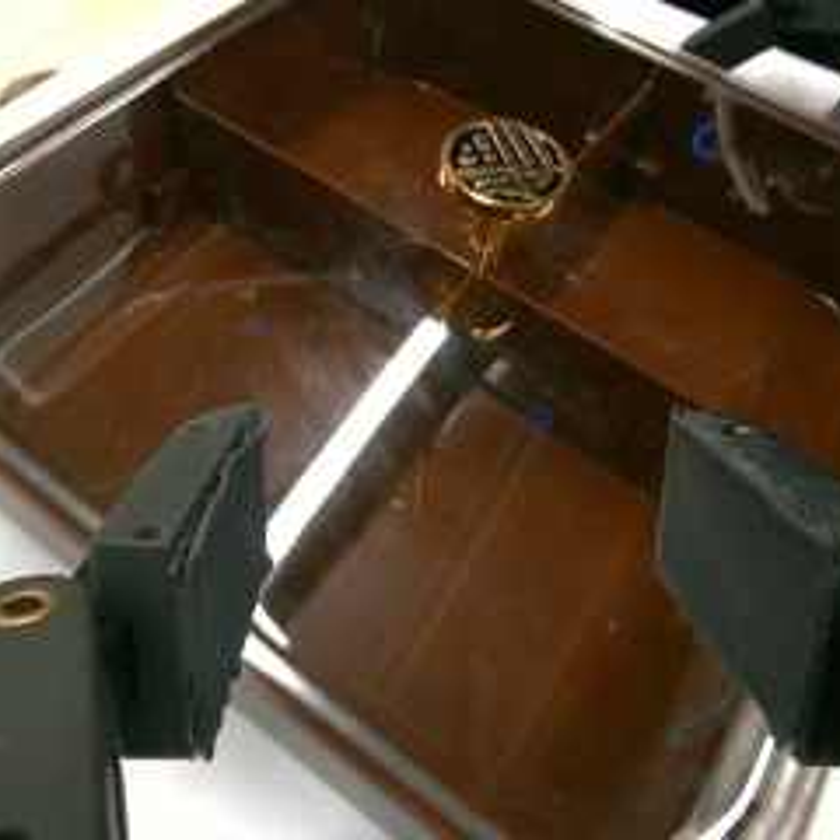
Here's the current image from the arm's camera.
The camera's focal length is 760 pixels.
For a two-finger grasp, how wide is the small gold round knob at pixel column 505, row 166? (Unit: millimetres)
Just about 34 mm.
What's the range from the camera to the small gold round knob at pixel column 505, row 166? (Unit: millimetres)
Its depth is about 189 mm.
